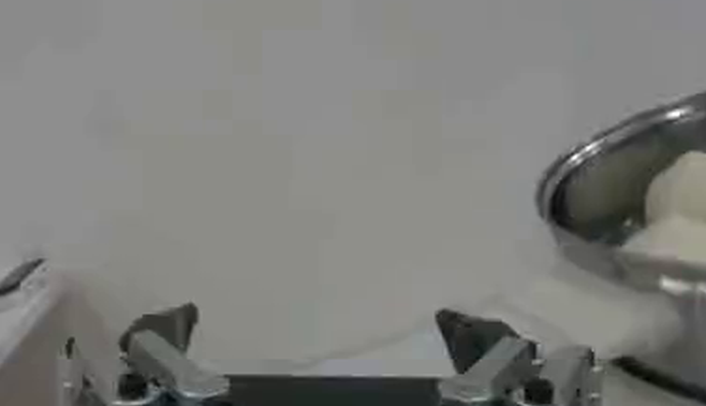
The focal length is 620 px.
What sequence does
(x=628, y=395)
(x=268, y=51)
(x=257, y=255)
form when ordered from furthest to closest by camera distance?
(x=257, y=255) > (x=268, y=51) > (x=628, y=395)

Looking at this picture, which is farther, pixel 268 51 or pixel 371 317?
pixel 371 317

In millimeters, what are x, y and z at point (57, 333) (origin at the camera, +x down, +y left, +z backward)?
(160, 361, -728)

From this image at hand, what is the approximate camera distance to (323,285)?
732 millimetres

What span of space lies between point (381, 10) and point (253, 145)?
0.202m

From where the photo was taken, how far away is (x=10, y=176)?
67.9 cm

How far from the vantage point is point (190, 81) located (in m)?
0.664

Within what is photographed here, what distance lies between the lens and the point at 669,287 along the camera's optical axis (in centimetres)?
29.6

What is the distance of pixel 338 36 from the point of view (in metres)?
0.659

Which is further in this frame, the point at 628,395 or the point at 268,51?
the point at 268,51

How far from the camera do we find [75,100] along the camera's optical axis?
66.2 centimetres

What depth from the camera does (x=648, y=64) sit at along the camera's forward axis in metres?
0.674

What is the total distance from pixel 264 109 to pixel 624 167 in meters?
0.365

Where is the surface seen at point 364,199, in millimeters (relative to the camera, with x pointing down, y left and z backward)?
(-5, -10, -707)

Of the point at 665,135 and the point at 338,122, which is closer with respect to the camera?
the point at 665,135

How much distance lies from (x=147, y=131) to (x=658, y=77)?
21.84 inches

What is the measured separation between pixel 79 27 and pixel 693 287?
0.617 m

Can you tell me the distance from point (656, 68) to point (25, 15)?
0.682 metres

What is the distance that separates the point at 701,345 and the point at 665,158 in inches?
8.98

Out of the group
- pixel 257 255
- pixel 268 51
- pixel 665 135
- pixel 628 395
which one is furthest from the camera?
pixel 257 255

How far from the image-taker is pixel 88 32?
645 millimetres

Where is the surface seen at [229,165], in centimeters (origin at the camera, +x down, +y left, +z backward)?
(-4.3, 14.1, -69.0)

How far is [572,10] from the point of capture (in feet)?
2.159
